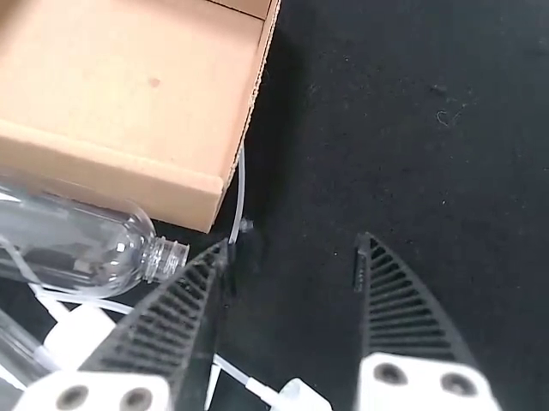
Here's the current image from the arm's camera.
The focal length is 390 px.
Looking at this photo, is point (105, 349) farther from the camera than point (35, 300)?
No.

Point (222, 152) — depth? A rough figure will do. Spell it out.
Twenty centimetres.

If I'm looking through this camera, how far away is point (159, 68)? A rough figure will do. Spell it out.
Twenty-one centimetres.

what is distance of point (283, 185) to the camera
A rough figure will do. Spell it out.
Twenty centimetres.

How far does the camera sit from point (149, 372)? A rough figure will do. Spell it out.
Eight centimetres.

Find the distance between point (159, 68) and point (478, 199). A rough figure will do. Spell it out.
Nineteen centimetres.

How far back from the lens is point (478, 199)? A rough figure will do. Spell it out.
Twenty-three centimetres.

